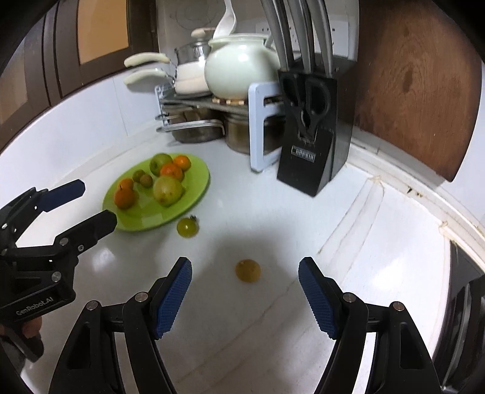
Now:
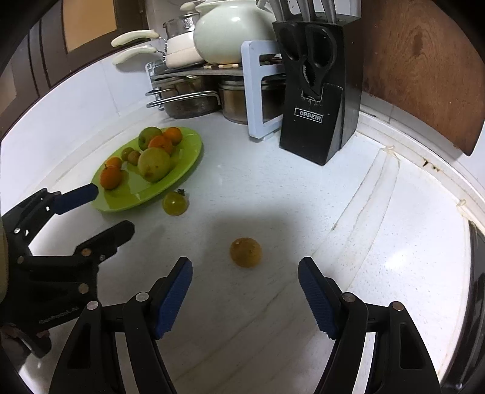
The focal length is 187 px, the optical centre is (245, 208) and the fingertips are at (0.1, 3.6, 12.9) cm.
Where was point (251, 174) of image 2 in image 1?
[252, 202]
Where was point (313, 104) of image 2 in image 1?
[308, 145]
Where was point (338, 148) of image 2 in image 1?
[328, 180]
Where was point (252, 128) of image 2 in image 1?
[254, 162]
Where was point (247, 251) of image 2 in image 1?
[249, 270]
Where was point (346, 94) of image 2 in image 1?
[338, 132]
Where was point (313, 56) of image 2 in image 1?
[310, 105]
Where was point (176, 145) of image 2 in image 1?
[185, 172]
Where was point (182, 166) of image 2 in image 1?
[192, 194]
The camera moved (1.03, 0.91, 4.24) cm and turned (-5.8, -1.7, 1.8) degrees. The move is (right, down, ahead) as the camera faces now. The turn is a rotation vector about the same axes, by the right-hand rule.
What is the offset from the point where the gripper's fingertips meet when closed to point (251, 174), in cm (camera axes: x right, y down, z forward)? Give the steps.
In image 1: (252, 202)
Lens distortion: too large to triangulate
Depth: about 24.8 cm
Right of the camera = (x - centre x) * depth / focal length = (251 - 245) * 24.8 / 187 = 0.8 cm
Down from the camera = (y - centre y) * depth / focal length = (174 - 208) * 24.8 / 187 = -4.5 cm
From the fingertips = (right, down, depth) - fingertips = (0.8, -4.5, 24.8) - (0.1, 3.6, 12.9) = (0.7, -8.1, 11.9) cm
Between the fingers? no
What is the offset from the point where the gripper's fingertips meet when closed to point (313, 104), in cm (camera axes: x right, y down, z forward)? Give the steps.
In image 1: (308, 145)
Lens distortion: too large to triangulate
Depth: about 20.2 cm
Right of the camera: about 8.7 cm
Down from the camera: about -13.3 cm
From the fingertips = (right, down, depth) - fingertips = (8.7, -13.3, 20.2) - (0.1, 3.6, 12.9) = (8.6, -16.9, 7.3) cm
Between the fingers? no
